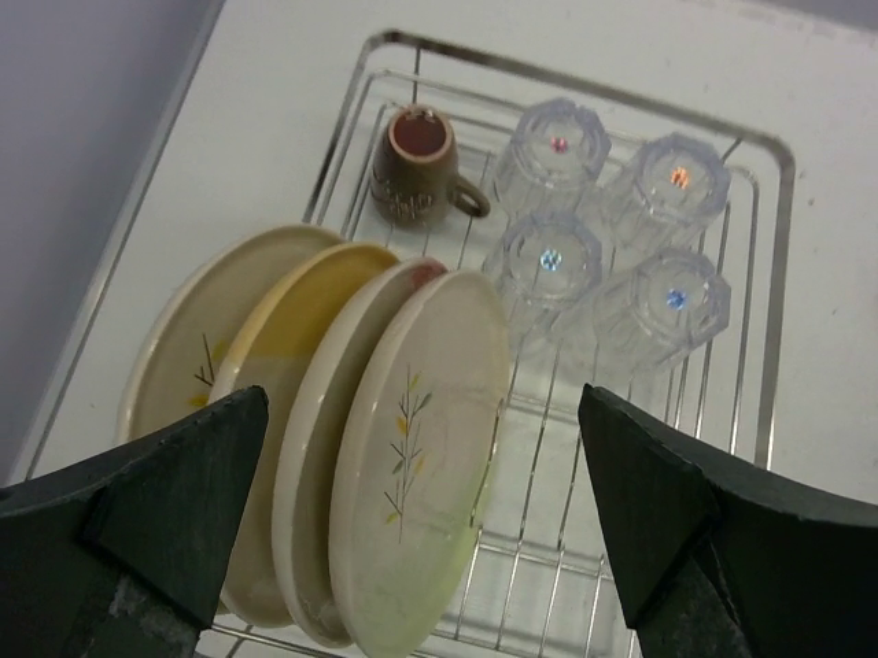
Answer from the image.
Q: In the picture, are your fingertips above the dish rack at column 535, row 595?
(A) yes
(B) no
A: A
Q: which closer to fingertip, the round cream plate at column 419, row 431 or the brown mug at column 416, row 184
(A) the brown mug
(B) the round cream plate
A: B
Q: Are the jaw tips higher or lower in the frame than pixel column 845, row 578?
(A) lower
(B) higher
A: B
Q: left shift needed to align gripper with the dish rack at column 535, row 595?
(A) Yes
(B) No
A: B
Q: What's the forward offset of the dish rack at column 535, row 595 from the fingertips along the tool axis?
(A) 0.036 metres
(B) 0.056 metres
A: A
